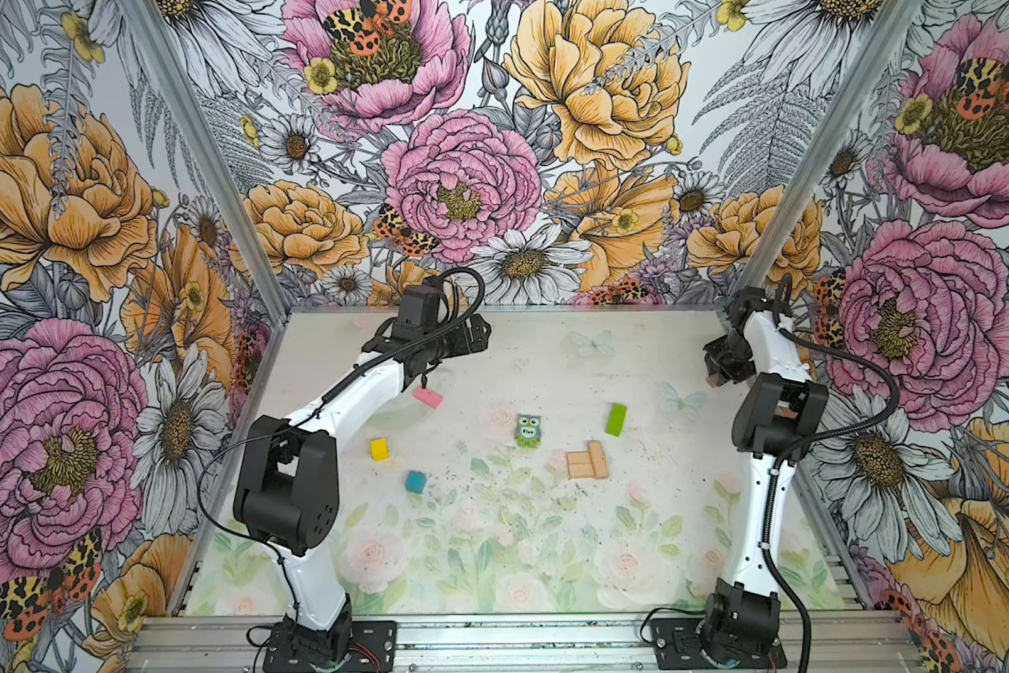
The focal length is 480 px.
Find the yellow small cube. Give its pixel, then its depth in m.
(379, 447), 0.970 m
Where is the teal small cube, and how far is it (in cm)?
(415, 482), 93.4 cm
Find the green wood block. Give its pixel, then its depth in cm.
(616, 413), 101.5 cm
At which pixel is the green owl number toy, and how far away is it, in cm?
(528, 432), 98.6 cm
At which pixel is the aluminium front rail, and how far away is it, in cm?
(439, 668), 74.3 cm
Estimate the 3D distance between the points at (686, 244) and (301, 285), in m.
0.957
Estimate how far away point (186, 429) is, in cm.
89.1
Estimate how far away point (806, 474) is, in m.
0.999
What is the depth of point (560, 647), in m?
0.770
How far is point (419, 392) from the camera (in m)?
1.054
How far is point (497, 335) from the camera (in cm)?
119.1
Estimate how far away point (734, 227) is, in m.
1.097
